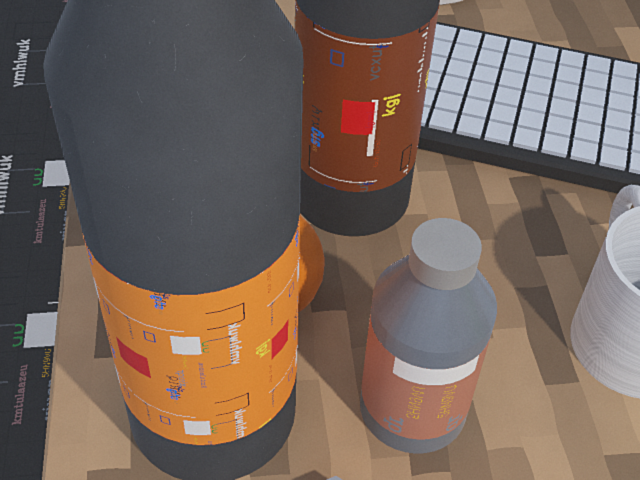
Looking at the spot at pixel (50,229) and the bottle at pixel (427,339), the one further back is the spot at pixel (50,229).
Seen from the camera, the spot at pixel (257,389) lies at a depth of 16.3 inches.
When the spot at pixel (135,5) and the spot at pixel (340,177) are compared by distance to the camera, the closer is the spot at pixel (135,5).
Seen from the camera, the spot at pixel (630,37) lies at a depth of 28.3 inches.
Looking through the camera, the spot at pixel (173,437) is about 17.0 inches away.
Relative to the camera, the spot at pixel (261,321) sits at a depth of 14.9 inches.
